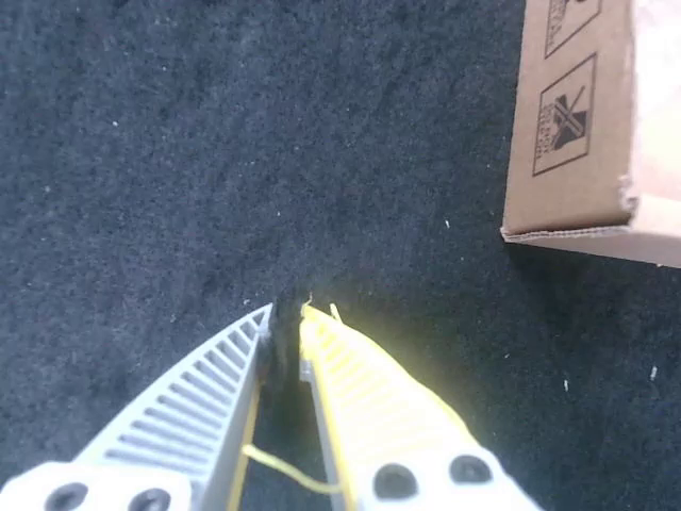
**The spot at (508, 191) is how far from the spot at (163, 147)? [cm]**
About 10.0 cm.

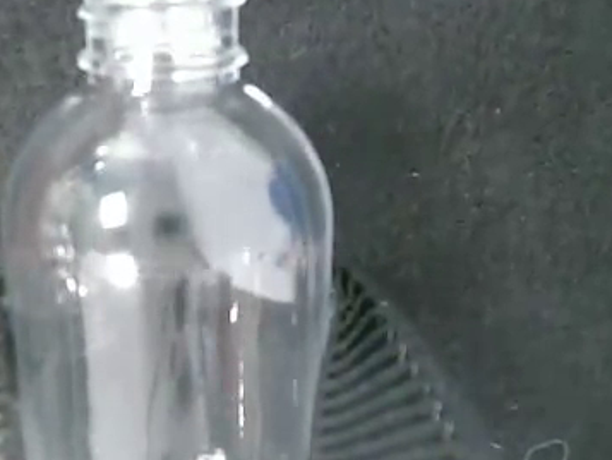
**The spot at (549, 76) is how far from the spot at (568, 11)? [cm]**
About 1.2 cm.

